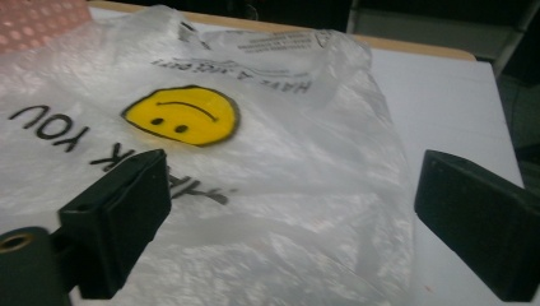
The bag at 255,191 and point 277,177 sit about 2.0 centimeters from each other.
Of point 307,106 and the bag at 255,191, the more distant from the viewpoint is point 307,106.
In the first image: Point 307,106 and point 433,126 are 11.3 centimeters apart.
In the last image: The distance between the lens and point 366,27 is 151.7 centimeters.
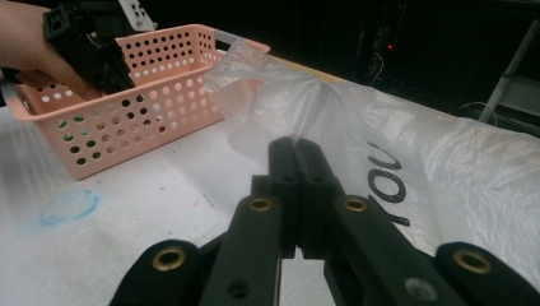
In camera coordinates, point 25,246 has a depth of 22.9 centimeters.
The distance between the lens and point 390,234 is 6.0 centimeters.
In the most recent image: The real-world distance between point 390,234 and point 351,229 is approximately 0.8 centimeters.
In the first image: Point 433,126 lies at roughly 24.6 centimeters from the camera.
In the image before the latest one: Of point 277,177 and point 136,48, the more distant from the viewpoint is point 136,48.
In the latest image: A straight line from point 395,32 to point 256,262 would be 208.3 centimeters long.
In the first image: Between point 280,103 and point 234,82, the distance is 6.3 centimeters.
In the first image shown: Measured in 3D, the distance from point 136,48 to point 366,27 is 146.5 centimeters.
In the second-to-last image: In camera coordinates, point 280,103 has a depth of 27.0 centimeters.
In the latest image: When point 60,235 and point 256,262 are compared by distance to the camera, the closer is point 256,262.
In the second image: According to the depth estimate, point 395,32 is 179.2 centimeters from the camera.
